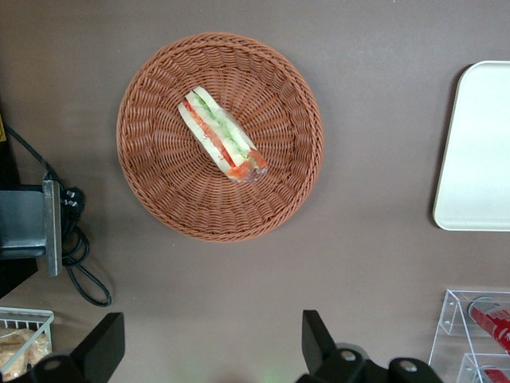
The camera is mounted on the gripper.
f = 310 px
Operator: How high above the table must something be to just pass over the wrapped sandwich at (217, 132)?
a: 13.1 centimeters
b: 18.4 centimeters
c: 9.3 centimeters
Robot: a
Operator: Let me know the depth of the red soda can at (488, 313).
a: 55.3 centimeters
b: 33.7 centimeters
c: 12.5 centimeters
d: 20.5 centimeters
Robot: a
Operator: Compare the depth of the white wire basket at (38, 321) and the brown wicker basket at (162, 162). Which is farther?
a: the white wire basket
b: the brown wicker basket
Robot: a
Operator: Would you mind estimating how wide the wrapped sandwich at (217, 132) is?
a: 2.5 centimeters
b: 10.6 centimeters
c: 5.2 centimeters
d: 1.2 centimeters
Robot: c
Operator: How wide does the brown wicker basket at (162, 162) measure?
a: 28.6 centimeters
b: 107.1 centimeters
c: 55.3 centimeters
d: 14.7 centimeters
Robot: a
